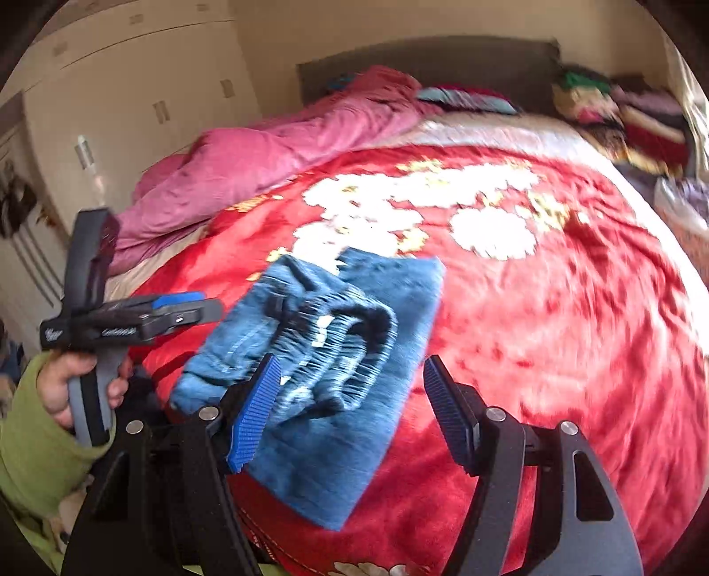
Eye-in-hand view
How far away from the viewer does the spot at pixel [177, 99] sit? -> Around 158.9 centimetres.
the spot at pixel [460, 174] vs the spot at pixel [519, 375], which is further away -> The spot at pixel [460, 174].
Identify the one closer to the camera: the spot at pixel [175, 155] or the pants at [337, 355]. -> The pants at [337, 355].
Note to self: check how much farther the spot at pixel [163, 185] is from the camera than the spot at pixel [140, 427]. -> Around 43.8 centimetres.
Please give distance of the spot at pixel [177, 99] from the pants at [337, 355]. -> Around 273.1 centimetres.
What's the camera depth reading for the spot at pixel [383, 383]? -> Around 18.5 centimetres.
